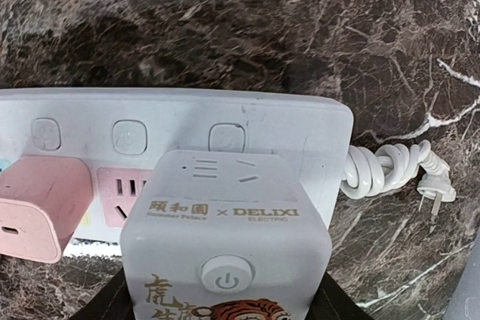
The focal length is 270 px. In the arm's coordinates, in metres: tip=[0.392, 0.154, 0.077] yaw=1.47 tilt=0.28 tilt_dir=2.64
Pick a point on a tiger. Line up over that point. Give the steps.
Tiger: pixel (263, 310)
Spot straight below the gripper: (221, 271)
Gap right in the image ≈ 0.010 m
Gap up in the image ≈ 0.004 m
Image right, in the arm's axes = (cos(yaw), sin(yaw)) = (cos(1.47), sin(1.47)) = (0.101, 0.995)
Image up, in the arm's axes = (-sin(yaw), cos(yaw)) = (-0.995, 0.101)
Move = gap right × image right + gap up × image up = 0.010 × (0.101, 0.995) + 0.004 × (-0.995, 0.101) = (-0.003, 0.010) m
Goal = tip + move = (0.392, 0.154) + (-0.003, 0.010) = (0.389, 0.164) m
Distance to move = √((-0.003)² + 0.010²) = 0.010 m
Lined up before the move (within 0.02 m)? 0.010 < 0.02, so yes
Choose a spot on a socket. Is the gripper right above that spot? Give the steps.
Socket: pixel (120, 184)
Spot straight below the gripper: (221, 271)
Gap right in the image ≈ -0.045 m
Gap up in the image ≈ 0.023 m
Image right, in the arm's axes = (cos(yaw), sin(yaw)) = (cos(1.47), sin(1.47)) = (0.101, 0.995)
Image up, in the arm's axes = (-sin(yaw), cos(yaw)) = (-0.995, 0.101)
Move = gap right × image right + gap up × image up = -0.045 × (0.101, 0.995) + 0.023 × (-0.995, 0.101) = (-0.027, -0.042) m
Goal = tip + move = (0.392, 0.154) + (-0.027, -0.042) = (0.365, 0.112) m
Distance to move = √((-0.027)² + (-0.042)²) = 0.050 m
Lined up (within 0.02 m)? 0.050 ≥ 0.02, so no
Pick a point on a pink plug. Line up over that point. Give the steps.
Pink plug: pixel (31, 209)
Spot straight below the gripper: (221, 271)
Gap right in the image ≈ -0.068 m
Gap up in the image ≈ 0.029 m
Image right, in the arm's axes = (cos(yaw), sin(yaw)) = (cos(1.47), sin(1.47)) = (0.101, 0.995)
Image up, in the arm's axes = (-sin(yaw), cos(yaw)) = (-0.995, 0.101)
Move = gap right × image right + gap up × image up = -0.068 × (0.101, 0.995) + 0.029 × (-0.995, 0.101) = (-0.036, -0.065) m
Goal = tip + move = (0.392, 0.154) + (-0.036, -0.065) = (0.356, 0.089) m
Distance to move = √((-0.036)² + (-0.065)²) = 0.074 m
Lined up before the move (within 0.02 m)? 0.074 ≥ 0.02, so no
